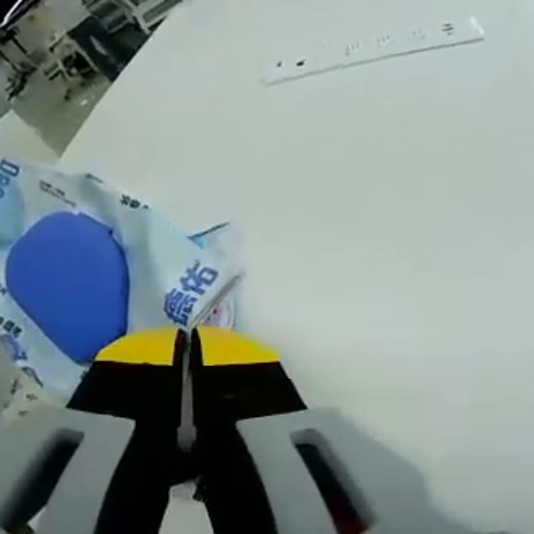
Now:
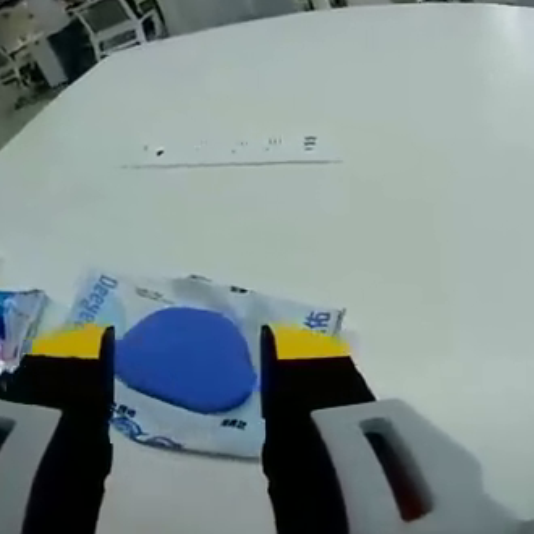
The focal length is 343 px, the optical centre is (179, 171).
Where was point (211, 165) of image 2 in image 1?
[363, 62]
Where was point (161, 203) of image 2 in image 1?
[330, 104]
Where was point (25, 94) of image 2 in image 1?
[72, 85]
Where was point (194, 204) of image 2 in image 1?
[369, 97]
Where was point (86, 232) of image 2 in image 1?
[252, 153]
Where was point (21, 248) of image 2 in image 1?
[168, 193]
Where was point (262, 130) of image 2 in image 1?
[395, 25]
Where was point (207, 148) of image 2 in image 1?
[349, 49]
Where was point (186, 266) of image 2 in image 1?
[396, 151]
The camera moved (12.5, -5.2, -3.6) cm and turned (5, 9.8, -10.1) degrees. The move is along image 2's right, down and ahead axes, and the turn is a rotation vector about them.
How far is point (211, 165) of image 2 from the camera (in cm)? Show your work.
Same point in image 1: (363, 62)
Lens distortion: too large to triangulate
Estimated depth: about 40.6 cm
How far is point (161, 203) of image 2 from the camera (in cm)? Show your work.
Same point in image 1: (330, 104)
Lens distortion: too large to triangulate
Estimated depth: about 38.4 cm
